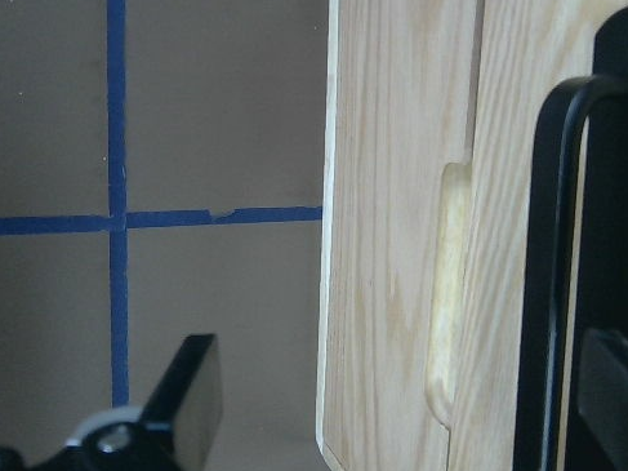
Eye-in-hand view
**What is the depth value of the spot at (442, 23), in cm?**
26.4 cm.

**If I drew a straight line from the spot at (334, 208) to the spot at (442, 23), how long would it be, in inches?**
6.2 in.

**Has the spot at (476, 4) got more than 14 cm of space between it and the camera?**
Yes.

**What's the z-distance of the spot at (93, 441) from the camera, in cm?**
10.3 cm.

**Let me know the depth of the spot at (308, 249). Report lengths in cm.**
41.7 cm.

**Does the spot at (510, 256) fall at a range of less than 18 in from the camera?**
Yes.

